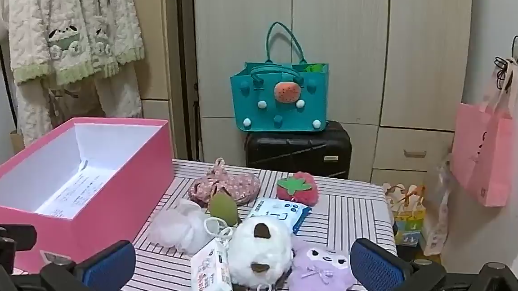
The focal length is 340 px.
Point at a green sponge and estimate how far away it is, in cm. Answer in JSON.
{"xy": [223, 208], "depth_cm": 46.0}
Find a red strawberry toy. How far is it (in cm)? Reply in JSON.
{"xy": [300, 187], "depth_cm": 50.3}
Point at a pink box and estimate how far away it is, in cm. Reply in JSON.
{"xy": [93, 179], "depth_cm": 58.3}
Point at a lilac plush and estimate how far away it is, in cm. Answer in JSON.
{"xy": [320, 279], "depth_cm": 32.7}
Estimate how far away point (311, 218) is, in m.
0.486
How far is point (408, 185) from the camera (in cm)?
130.1
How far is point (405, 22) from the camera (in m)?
1.007
